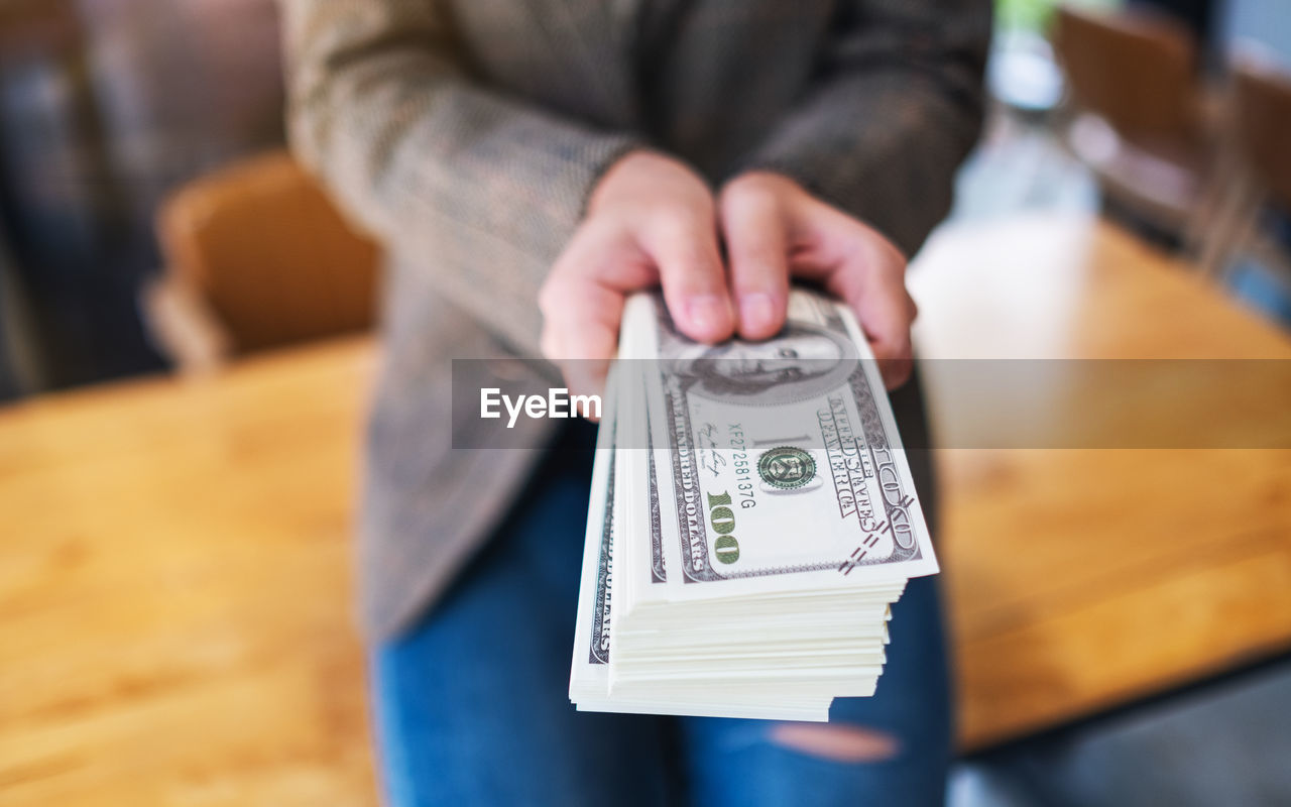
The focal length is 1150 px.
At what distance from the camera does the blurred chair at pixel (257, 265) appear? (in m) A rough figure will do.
Close to 1.8 metres.
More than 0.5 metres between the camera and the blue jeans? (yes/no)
yes
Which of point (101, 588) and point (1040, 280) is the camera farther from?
That's point (1040, 280).
